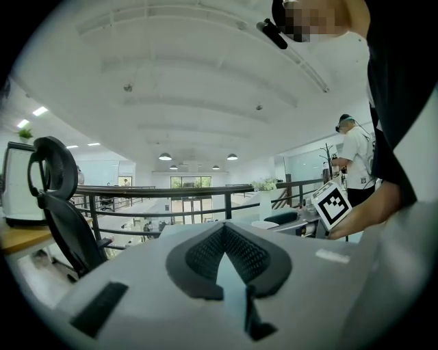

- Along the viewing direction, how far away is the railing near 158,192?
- Around 0.81 m
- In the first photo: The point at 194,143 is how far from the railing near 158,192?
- Around 5.07 m
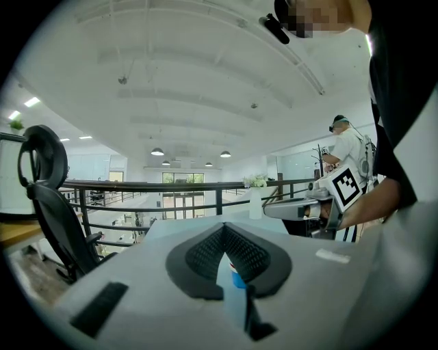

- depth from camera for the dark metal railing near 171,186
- Around 0.85 m
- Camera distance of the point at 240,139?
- Around 5.50 m
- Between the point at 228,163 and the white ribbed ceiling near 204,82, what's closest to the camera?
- The white ribbed ceiling near 204,82
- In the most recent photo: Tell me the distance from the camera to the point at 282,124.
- Around 3.25 m
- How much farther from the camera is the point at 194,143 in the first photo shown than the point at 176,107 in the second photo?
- 2.27 m
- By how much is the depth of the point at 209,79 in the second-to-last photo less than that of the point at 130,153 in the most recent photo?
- 2.07 m
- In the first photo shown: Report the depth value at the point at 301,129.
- Around 2.72 m
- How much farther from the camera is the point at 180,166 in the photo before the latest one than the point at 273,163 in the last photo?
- 0.83 m
